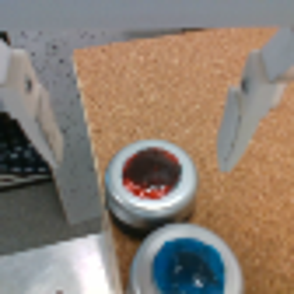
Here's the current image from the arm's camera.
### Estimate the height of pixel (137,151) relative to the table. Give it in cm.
Its height is 4 centimeters.

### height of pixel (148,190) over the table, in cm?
Its height is 4 centimeters.

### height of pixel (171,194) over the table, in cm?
It's 4 centimeters up.

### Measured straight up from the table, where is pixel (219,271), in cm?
Its height is 4 centimeters.

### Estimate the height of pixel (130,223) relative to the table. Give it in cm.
It's 2 centimeters up.

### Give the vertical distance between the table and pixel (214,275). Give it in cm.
Its height is 4 centimeters.

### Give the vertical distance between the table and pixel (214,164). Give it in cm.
It's 0 centimeters up.

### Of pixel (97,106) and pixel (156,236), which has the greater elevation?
Pixel (156,236) is higher.

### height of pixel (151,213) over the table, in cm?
It's 3 centimeters up.

